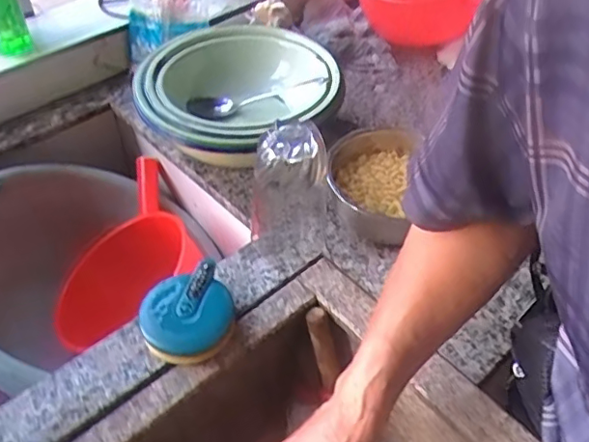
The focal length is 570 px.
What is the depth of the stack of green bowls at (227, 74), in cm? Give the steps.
Opposite edges: (133, 95), (344, 95)
Physical size ≈ 27.1 cm
Size in pixels = 344 − 133 = 211 px
Depth = focal length × physical size ÷ size in pixels = 570 × 27.1 ÷ 211 = 73.2 cm
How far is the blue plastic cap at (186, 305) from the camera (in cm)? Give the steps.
Opposite edges: (144, 339), (232, 296)
Physical size ≈ 9.2 cm
Size in pixels = √((232 − 144)² + (339 − 296)²) = 98 px
Depth = focal length × physical size ÷ size in pixels = 570 × 9.2 ÷ 98 = 53.5 cm
